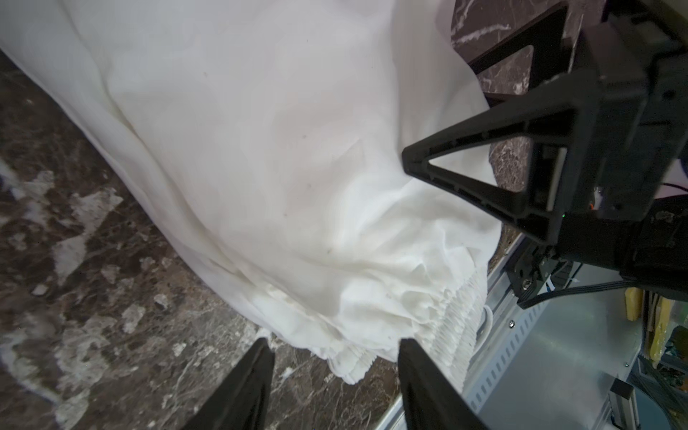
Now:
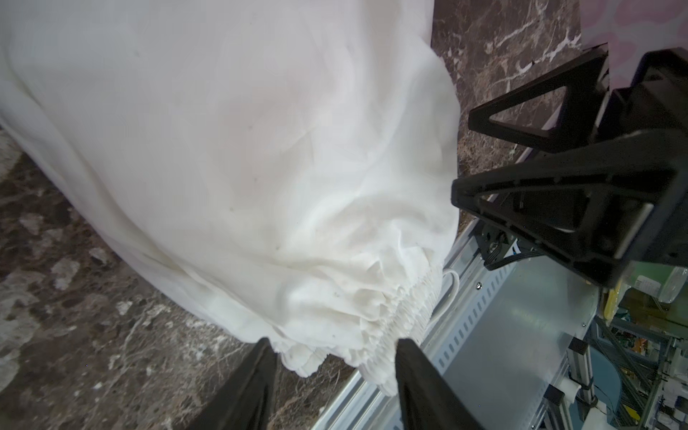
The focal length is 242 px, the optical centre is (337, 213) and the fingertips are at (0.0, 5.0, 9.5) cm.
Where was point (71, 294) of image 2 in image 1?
[136, 337]
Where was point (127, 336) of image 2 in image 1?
[180, 376]
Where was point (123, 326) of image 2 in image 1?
[176, 367]
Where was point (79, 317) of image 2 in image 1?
[141, 358]
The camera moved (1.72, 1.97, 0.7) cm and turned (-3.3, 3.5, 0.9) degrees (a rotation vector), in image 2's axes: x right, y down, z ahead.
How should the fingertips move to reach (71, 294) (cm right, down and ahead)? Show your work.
In image 1: (136, 337)
Lens distortion: small
Corrected for the turn = (136, 337) rotated by (3.3, -3.5, -0.9) degrees = (118, 329)
Parallax in x = 118 - 71 = 47 px
Pixels from centre = 118 - 337 = -219 px
Depth = (focal length * move right - pixels from centre * move ahead) / parallax = (242 * 1.72 - (-219) * 0.7) / 47 = (416.24 - (-153.3)) / 47 = 569.54 / 47 = 12.1 cm
Right of the camera: about -13.4 cm
Down from the camera: about 3.8 cm
From the fingertips = (right, down, depth) - fingertips = (-13.4, 3.8, 12.1) - (0.0, 5.0, 9.5) = (-13.4, -1.2, 2.6) cm
Between the fingers? no
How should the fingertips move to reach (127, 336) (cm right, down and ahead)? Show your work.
In image 1: (180, 376)
Lens distortion: small
Corrected for the turn = (180, 376) rotated by (3.3, -3.5, -0.9) degrees = (167, 365)
Parallax in x = 167 - 127 = 40 px
Pixels from centre = 167 - 337 = -170 px
Depth = (focal length * move right - pixels from centre * move ahead) / parallax = (242 * 1.72 - (-170) * 0.7) / 40 = (416.24 - (-119)) / 40 = 535.24 / 40 = 13.4 cm
Right of the camera: about -11.7 cm
Down from the camera: about 6.4 cm
From the fingertips = (right, down, depth) - fingertips = (-11.7, 6.4, 13.4) - (0.0, 5.0, 9.5) = (-11.7, 1.4, 3.9) cm
Between the fingers? no
